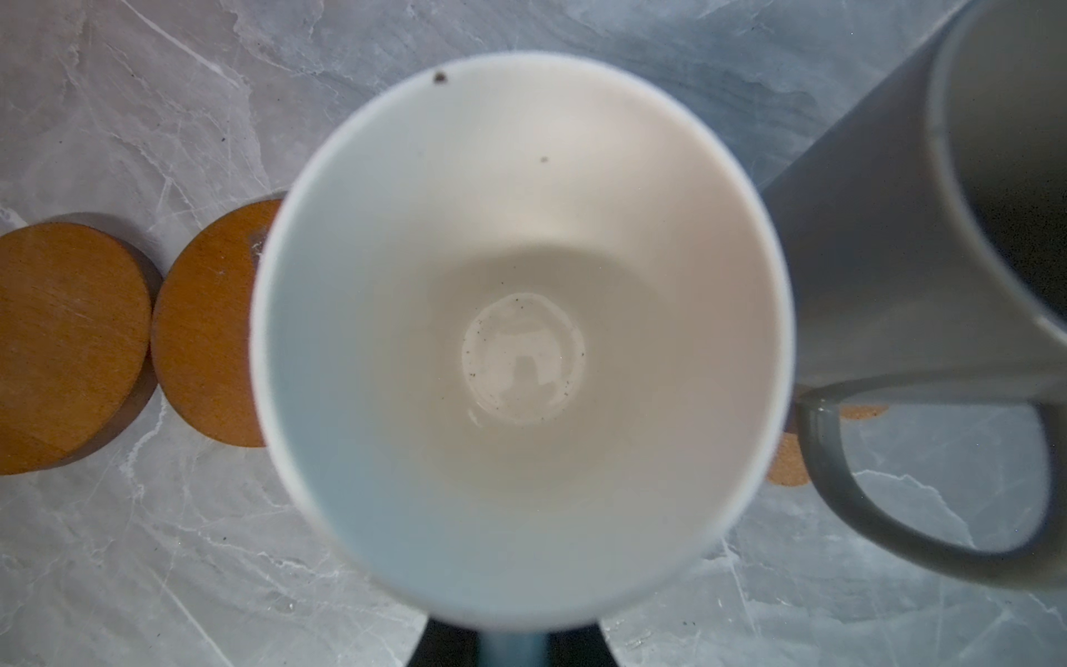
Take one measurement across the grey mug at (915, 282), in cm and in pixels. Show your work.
True span ≈ 11.1 cm
Edge pixels: (915, 52), (915, 563)
Span in pixels = 563 − 52 = 511 px
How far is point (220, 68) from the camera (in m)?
0.212
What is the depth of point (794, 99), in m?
0.207
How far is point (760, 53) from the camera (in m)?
0.213
